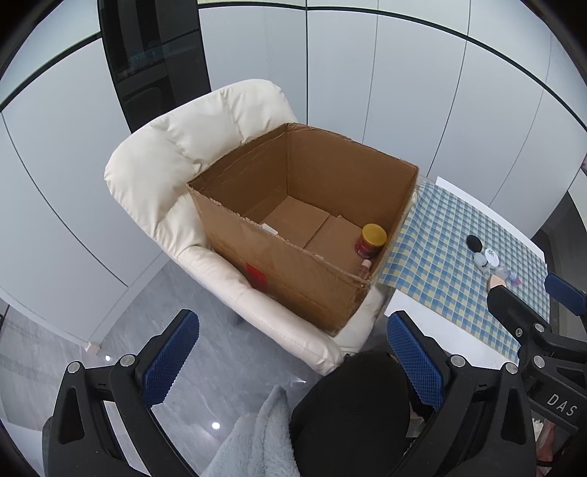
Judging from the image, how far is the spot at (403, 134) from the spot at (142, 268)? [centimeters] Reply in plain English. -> About 157.2 cm apart.
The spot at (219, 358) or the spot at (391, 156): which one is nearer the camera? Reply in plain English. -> The spot at (391, 156) is closest.
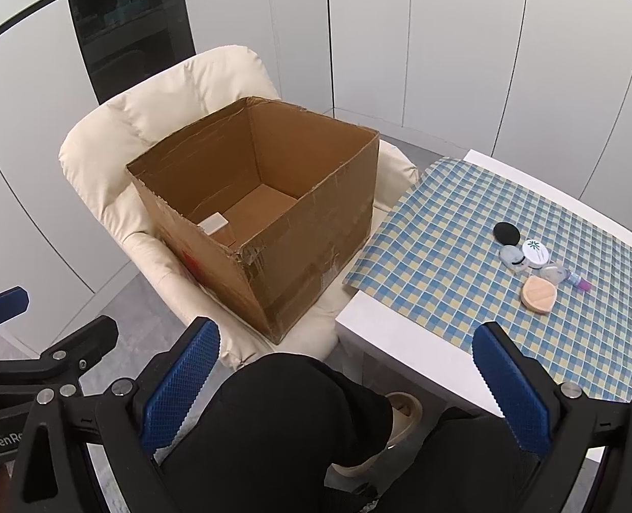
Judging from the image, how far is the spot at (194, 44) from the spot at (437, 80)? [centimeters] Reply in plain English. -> About 100.5 cm apart.
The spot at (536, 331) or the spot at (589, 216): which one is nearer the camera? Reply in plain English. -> The spot at (536, 331) is closest.
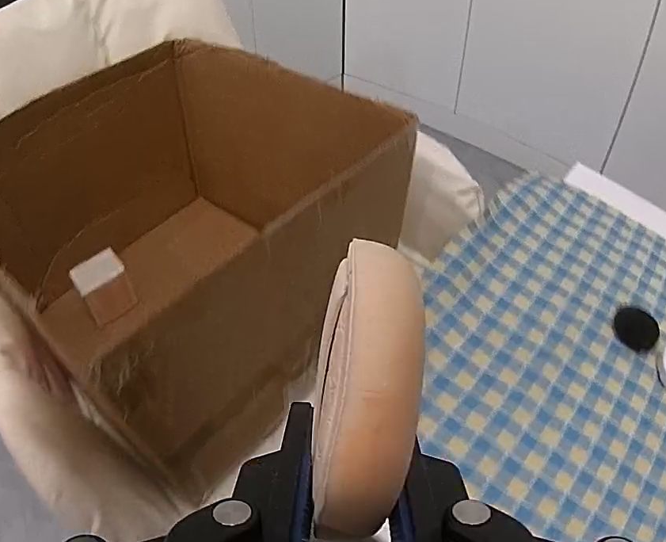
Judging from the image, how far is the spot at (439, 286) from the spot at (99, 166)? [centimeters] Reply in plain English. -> About 37.4 cm apart.
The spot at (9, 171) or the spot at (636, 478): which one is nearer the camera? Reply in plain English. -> The spot at (636, 478) is closest.
